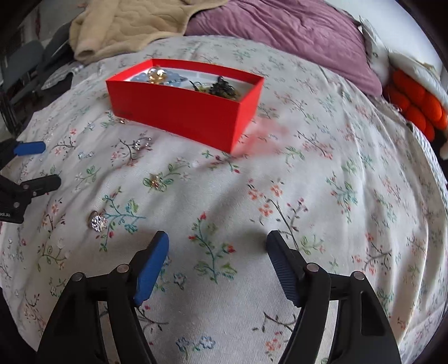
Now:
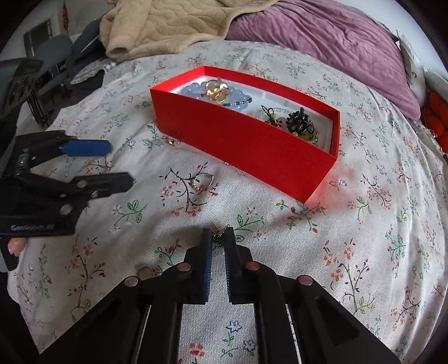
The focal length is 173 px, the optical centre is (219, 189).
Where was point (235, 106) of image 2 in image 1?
[167, 84]
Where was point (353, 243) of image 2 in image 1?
[281, 182]
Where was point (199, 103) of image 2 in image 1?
[141, 85]
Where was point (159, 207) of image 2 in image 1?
[109, 167]
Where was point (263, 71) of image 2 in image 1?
[210, 59]
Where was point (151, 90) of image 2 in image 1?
[107, 81]
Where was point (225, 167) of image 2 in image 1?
[163, 132]
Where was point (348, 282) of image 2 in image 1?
[280, 219]
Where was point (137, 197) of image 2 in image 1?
[94, 163]
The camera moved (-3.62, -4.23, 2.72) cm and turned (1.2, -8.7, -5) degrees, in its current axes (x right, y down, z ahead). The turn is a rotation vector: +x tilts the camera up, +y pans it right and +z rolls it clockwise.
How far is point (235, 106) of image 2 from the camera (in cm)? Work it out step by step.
In image 1: (167, 84)
Lens distortion: too large to triangulate
Depth by eye ≈ 14.5 cm
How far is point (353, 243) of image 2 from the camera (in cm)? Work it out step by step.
In image 1: (281, 182)
Lens distortion: too large to triangulate
Depth by eye ≈ 10.6 cm
